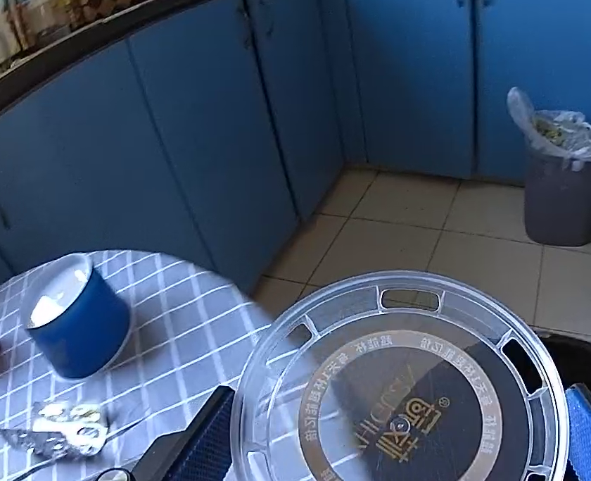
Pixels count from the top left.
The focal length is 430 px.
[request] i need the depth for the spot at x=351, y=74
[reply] about 4.3 ft
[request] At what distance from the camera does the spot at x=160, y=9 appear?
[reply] about 2.4 ft
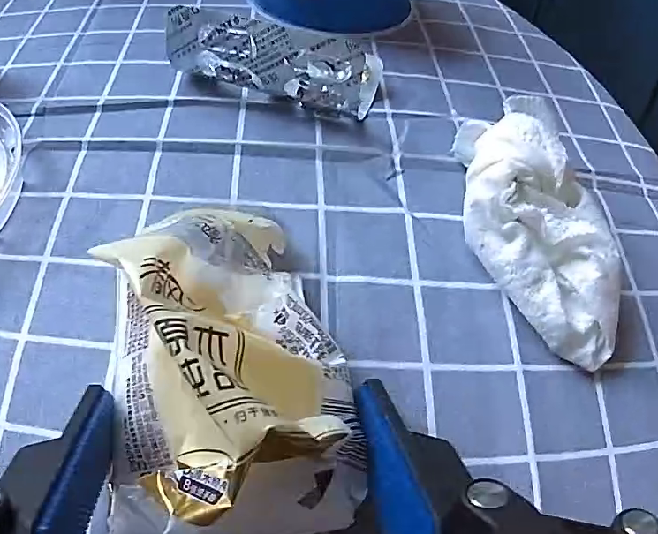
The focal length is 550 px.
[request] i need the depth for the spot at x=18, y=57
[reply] about 0.7 ft
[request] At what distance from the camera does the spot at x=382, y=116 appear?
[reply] about 0.7 ft
